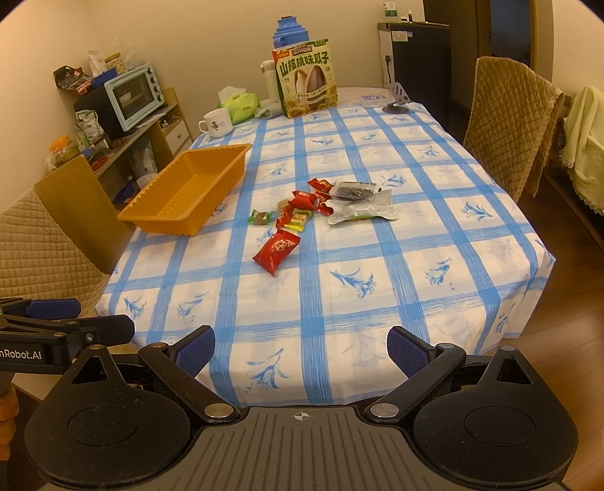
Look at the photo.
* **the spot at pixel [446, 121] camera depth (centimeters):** 114.5
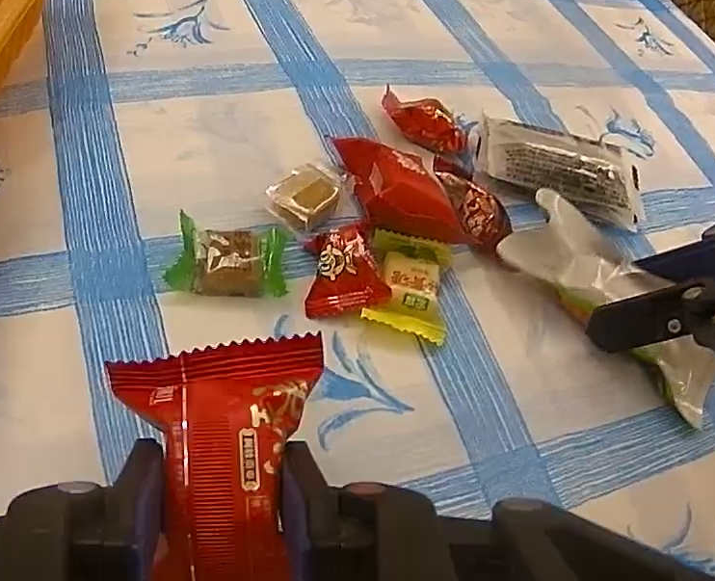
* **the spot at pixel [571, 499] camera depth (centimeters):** 23.6
